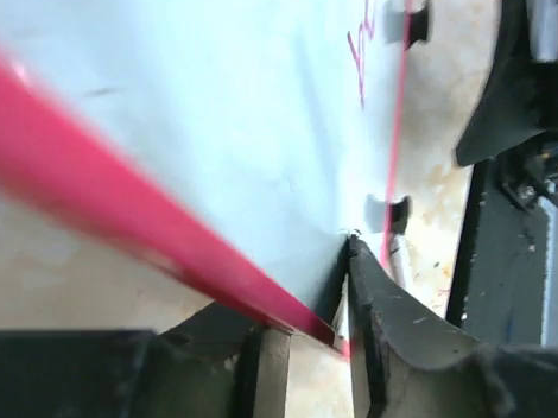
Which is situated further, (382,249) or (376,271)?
(382,249)

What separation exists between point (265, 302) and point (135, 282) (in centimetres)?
12.4

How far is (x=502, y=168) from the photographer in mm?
386

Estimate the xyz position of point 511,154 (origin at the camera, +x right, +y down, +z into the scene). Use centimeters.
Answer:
(20.6, -4.8, 39.5)

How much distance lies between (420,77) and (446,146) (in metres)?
0.06

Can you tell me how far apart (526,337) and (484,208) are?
11.7cm

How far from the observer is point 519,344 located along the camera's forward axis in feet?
1.21

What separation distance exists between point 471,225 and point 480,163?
59 millimetres

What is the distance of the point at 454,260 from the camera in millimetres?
338

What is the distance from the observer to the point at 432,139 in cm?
34.3

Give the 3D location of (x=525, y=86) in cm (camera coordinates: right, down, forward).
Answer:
(16.7, -8.3, 29.8)

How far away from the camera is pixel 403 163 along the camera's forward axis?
31.6cm

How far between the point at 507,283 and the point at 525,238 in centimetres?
5.6

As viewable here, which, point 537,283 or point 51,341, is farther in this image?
point 537,283

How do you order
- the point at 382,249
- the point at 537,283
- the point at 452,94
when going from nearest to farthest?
1. the point at 382,249
2. the point at 452,94
3. the point at 537,283

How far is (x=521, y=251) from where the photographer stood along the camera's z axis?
0.40 m

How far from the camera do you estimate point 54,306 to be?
17.5cm

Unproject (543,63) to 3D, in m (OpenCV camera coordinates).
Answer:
(0.172, -0.095, 0.285)

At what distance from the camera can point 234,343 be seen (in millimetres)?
77

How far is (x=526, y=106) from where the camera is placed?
30.2 cm

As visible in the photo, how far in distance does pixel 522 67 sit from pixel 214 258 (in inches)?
11.79

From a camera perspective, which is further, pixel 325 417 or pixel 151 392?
pixel 325 417

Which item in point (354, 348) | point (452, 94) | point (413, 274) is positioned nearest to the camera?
point (354, 348)
